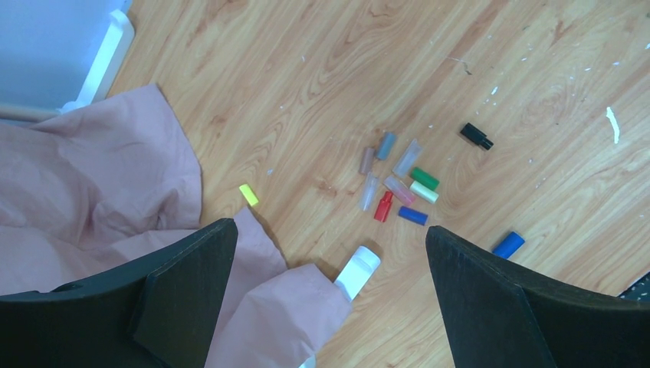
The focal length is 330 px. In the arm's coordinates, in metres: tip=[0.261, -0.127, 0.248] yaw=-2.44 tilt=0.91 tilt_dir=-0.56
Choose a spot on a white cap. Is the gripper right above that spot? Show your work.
White cap: at (359, 268)
Spot straight below the gripper: (408, 202)
Gap right in the picture ≈ -0.050 m
Gap up in the picture ≈ -0.075 m
Picture right, in the arm's axes = (cos(yaw), sin(yaw)) = (cos(-2.44), sin(-2.44)) = (-0.764, -0.645)
Picture up, in the arm's axes = (-sin(yaw), cos(yaw)) = (0.645, -0.764)
Move = gap right × picture right + gap up × picture up = -0.050 × (-0.764, -0.645) + (-0.075) × (0.645, -0.764) = (-0.010, 0.090) m
New position = tip + move = (0.261, -0.127) + (-0.010, 0.090) = (0.251, -0.037) m
Length of the move = √((-0.010)² + 0.090²) = 0.091 m
Lined up (within 0.02 m)? 0.091 ≥ 0.02, so no
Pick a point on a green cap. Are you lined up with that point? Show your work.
Green cap: at (421, 176)
Spot straight below the gripper: (408, 202)
Gap right in the picture ≈ 0.013 m
Gap up in the picture ≈ 0.027 m
Picture right, in the arm's axes = (cos(yaw), sin(yaw)) = (cos(-2.44), sin(-2.44)) = (-0.764, -0.645)
Picture up, in the arm's axes = (-sin(yaw), cos(yaw)) = (0.645, -0.764)
Move = gap right × picture right + gap up × picture up = 0.013 × (-0.764, -0.645) + 0.027 × (0.645, -0.764) = (0.007, -0.029) m
New position = tip + move = (0.261, -0.127) + (0.007, -0.029) = (0.268, -0.156) m
Length of the move = √(0.007² + (-0.029)²) = 0.030 m
Lined up (within 0.02 m)? 0.030 ≥ 0.02, so no
